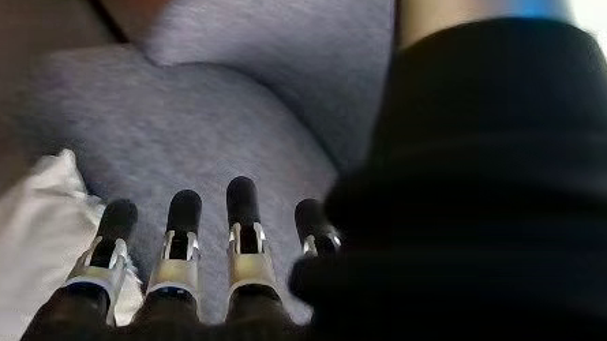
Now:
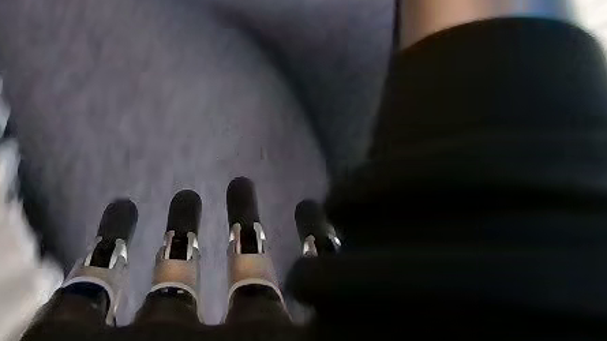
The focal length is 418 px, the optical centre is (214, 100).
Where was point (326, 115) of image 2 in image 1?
[333, 134]
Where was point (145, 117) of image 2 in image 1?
[224, 198]
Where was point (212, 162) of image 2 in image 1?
[276, 217]
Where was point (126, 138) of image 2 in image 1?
[219, 222]
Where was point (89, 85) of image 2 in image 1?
[180, 186]
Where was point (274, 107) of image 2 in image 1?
[295, 142]
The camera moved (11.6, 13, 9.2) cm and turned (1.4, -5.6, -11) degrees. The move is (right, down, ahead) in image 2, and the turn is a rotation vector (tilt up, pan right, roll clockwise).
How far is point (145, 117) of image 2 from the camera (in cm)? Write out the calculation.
Same point in image 1: (224, 198)
Lens distortion: small
With the camera's turn undone = (224, 198) rotated by (-1.4, 5.6, 11) degrees = (245, 213)
Shift in x = 245 − 145 = 100 px
Pixels from centre = 245 − 214 = 31 px
Depth = (focal length × move right − pixels from centre × move ahead) / shift = (418 × 11.6 − 31 × 9.2) / 100 = (4848.8 − 285.2) / 100 = 4563.6 / 100 = 45.6 cm
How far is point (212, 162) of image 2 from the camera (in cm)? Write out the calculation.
Same point in image 1: (276, 217)
Lens distortion: small
With the camera's turn undone = (276, 217) rotated by (-1.4, 5.6, 11) degrees = (294, 244)
Shift in x = 294 − 212 = 82 px
Pixels from centre = 294 − 214 = 80 px
Depth = (focal length × move right − pixels from centre × move ahead) / shift = (418 × 11.6 − 80 × 9.2) / 82 = (4848.8 − 736) / 82 = 4112.8 / 82 = 50.2 cm
